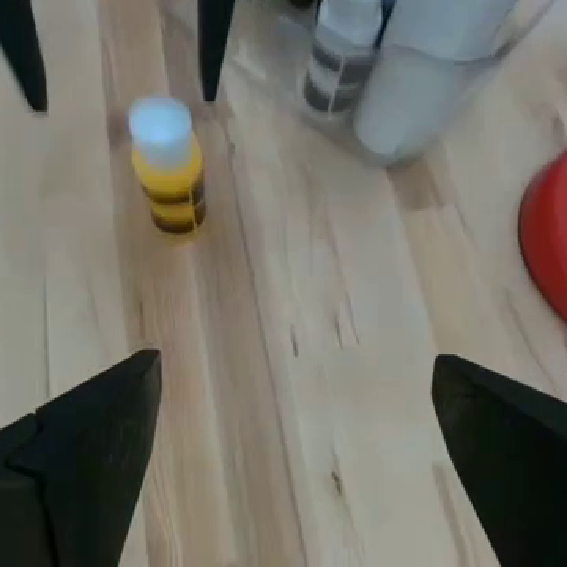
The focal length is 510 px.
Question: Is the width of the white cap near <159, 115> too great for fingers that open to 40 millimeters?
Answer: No

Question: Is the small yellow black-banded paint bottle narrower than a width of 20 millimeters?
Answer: No

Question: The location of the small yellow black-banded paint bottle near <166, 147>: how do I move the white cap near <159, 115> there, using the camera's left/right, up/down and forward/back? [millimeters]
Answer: 3 millimeters right / 14 millimeters down / 1 millimeter back

